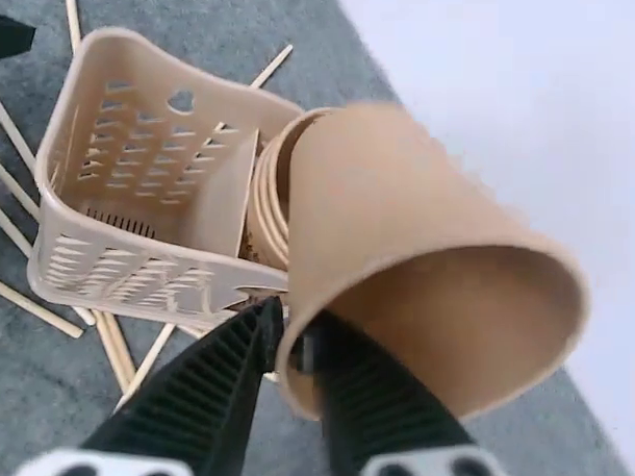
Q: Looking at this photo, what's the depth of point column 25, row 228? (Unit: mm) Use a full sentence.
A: From the viewpoint of this photo, point column 25, row 228 is 292 millimetres away.
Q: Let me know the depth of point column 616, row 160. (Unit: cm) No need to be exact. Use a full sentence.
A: Point column 616, row 160 is at a depth of 37 centimetres.
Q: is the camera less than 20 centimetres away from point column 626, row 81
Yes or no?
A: No
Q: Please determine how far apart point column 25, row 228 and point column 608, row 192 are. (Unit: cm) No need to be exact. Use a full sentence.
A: distance from point column 25, row 228 to point column 608, row 192 is roughly 43 centimetres
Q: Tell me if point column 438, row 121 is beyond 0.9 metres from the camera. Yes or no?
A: No
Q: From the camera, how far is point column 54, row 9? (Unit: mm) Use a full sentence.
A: Measured from the camera, point column 54, row 9 is 338 millimetres away.
